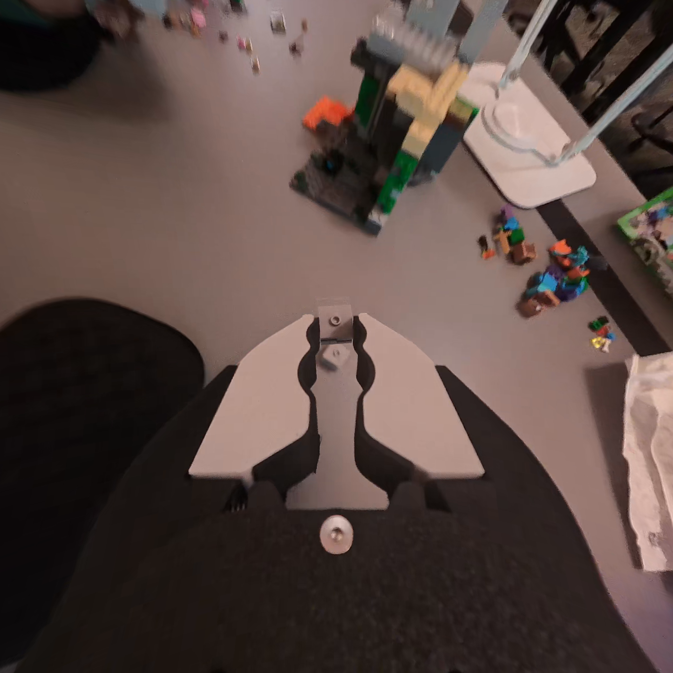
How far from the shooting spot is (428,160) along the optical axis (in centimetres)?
29.0

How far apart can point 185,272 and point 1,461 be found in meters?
0.149

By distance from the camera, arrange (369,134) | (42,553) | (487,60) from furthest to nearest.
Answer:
(487,60)
(369,134)
(42,553)

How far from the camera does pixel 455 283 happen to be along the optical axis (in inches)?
10.74

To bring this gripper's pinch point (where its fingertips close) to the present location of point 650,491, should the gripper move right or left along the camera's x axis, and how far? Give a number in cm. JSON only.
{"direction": "right", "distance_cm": 26.0}

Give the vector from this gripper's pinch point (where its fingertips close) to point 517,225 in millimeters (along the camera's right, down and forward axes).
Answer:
(189, -108, 152)

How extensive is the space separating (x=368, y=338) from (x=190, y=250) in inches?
7.55

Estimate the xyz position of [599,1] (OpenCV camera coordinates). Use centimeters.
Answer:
(134.3, -170.5, 143.9)

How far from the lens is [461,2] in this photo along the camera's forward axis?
44.8 centimetres

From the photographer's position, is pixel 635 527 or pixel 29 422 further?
pixel 635 527

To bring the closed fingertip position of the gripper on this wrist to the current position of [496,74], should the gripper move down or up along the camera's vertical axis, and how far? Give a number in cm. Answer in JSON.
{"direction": "up", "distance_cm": 35.8}

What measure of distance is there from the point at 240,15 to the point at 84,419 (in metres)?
0.459

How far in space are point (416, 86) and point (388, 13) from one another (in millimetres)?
85

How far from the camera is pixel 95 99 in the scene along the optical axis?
0.839 feet

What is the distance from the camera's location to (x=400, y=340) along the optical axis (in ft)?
0.353

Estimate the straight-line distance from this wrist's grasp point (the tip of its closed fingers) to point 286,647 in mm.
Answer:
118

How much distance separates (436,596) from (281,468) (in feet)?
0.126

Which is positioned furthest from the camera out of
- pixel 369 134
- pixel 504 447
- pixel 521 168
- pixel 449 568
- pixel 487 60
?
pixel 487 60

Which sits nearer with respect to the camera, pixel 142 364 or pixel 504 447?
pixel 504 447

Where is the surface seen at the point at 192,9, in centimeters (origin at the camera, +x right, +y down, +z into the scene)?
(-16.2, -36.7, 31.7)

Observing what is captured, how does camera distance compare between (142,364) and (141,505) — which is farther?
(142,364)

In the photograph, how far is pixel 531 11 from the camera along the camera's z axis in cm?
207.5

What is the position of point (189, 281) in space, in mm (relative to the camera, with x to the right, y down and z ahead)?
(-115, -43, 221)

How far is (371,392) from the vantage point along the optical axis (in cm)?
8.4

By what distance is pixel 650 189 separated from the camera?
161.3 centimetres

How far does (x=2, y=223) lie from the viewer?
8.13 inches

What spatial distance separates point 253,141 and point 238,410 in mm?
297
